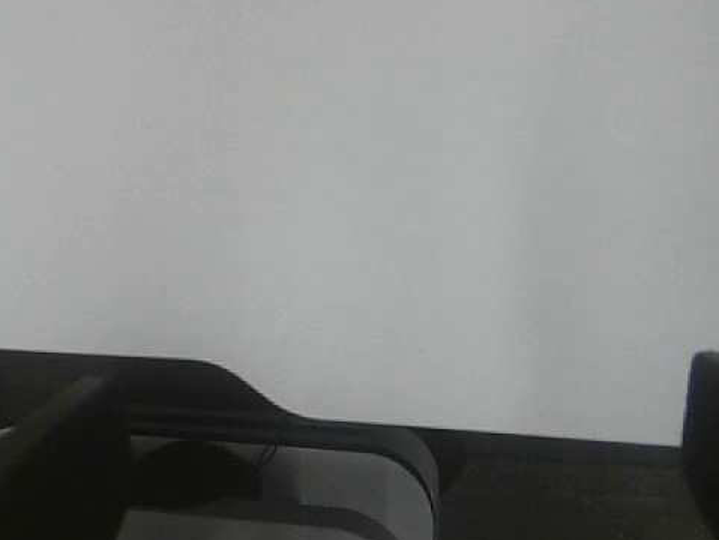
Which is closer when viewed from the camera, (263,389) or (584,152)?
(584,152)

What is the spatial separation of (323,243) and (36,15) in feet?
0.594

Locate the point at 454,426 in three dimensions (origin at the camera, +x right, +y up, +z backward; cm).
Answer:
(4.4, -7.2, -35.0)

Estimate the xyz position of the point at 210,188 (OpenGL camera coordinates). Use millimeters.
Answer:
(-71, 39, -361)

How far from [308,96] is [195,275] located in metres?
0.101

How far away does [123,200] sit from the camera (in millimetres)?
369

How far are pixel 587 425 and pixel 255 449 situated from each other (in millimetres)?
155

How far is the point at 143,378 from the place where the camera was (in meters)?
0.373

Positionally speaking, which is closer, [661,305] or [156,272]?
[661,305]

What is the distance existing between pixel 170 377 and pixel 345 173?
130mm

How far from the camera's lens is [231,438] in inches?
14.58

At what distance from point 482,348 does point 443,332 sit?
0.063 ft

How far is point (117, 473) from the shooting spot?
11.9 cm

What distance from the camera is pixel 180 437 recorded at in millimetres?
374

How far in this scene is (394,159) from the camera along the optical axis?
0.346m

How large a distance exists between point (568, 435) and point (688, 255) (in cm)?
9.7

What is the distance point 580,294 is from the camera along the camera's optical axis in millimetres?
335

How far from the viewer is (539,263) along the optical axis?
0.338 meters

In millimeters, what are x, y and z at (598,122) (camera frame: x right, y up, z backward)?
(107, 66, -329)

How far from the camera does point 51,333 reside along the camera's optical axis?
0.379 m

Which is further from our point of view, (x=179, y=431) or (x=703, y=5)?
(x=179, y=431)
